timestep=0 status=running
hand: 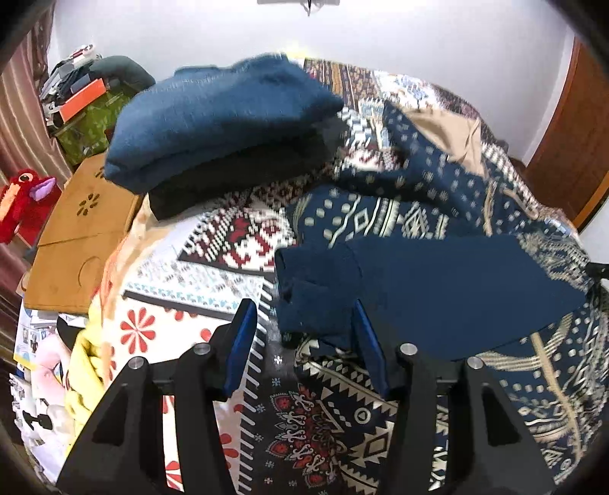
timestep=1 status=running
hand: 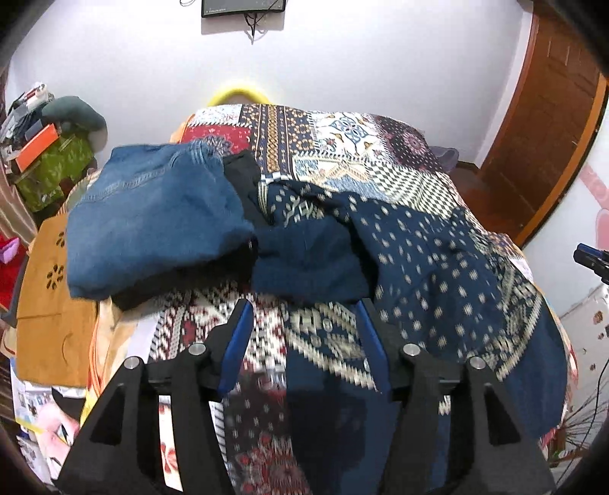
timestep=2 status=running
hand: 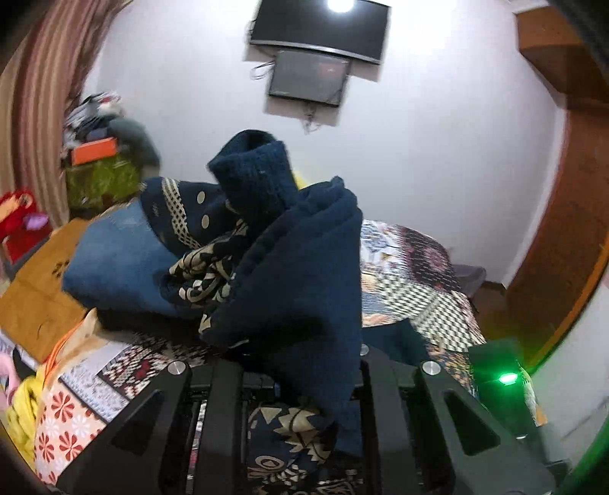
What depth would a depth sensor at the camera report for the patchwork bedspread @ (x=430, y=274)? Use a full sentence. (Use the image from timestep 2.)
The distance between the lens and the patchwork bedspread @ (x=430, y=274) is 22.7 inches.
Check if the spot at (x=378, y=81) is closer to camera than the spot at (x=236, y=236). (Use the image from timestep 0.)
No.
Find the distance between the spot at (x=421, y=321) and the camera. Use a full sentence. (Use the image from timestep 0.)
Judging by eye, the spot at (x=421, y=321) is 5.9 inches from the camera.
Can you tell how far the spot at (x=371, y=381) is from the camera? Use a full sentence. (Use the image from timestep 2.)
The distance between the lens and the spot at (x=371, y=381) is 2.4 inches.
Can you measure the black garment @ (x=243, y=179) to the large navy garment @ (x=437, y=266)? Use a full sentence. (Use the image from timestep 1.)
Going straight from the black garment @ (x=243, y=179) to the large navy garment @ (x=437, y=266) covers 12.0 inches.
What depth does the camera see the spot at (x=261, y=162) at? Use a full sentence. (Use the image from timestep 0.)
The estimated depth of the spot at (x=261, y=162) from the camera is 8.9 inches.
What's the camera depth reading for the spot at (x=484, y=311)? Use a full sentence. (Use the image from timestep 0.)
The z-distance from the camera to the spot at (x=484, y=311) is 6.0 inches.
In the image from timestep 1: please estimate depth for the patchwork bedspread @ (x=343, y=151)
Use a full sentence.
From where the picture was taken, the patchwork bedspread @ (x=343, y=151) is about 20.1 inches away.
